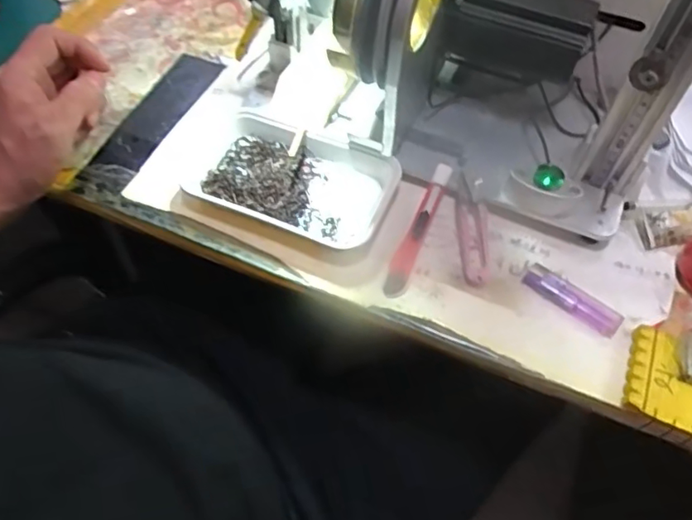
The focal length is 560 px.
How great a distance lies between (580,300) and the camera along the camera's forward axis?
438 millimetres

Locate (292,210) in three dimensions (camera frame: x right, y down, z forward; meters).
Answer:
(-0.047, -0.044, 0.498)

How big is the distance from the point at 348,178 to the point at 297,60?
0.150m

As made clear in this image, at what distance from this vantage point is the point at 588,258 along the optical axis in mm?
467

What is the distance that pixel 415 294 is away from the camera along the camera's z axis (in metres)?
0.444

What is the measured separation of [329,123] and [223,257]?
168 mm

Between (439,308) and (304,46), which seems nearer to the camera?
(439,308)

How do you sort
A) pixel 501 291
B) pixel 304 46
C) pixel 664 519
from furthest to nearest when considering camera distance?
pixel 664 519, pixel 304 46, pixel 501 291

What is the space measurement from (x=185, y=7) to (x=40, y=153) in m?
0.379

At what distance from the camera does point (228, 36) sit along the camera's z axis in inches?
27.72

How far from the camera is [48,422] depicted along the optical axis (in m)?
0.316

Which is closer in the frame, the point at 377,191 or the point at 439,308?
the point at 439,308

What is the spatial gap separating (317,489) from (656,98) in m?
0.437

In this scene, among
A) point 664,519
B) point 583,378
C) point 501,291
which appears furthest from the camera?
point 664,519

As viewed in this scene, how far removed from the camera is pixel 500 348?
42.0cm

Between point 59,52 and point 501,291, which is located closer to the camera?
point 501,291

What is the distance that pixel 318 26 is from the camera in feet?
1.998

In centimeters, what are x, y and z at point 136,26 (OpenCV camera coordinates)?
(-27.8, -31.1, 74.7)

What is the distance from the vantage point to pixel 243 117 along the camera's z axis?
564mm

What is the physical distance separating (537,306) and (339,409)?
238mm

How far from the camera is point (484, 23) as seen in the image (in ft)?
1.515

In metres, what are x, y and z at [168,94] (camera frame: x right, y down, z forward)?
(-0.201, -0.187, 0.635)

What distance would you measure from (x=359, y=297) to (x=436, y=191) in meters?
0.116
